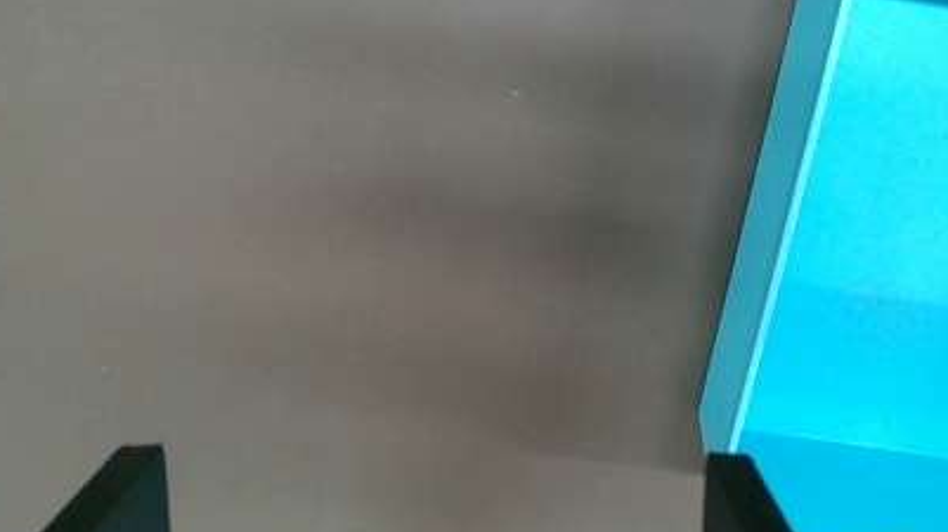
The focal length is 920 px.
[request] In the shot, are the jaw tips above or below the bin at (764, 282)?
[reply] below
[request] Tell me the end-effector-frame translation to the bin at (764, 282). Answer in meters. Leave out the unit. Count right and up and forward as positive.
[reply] [0.154, -0.053, 0.322]
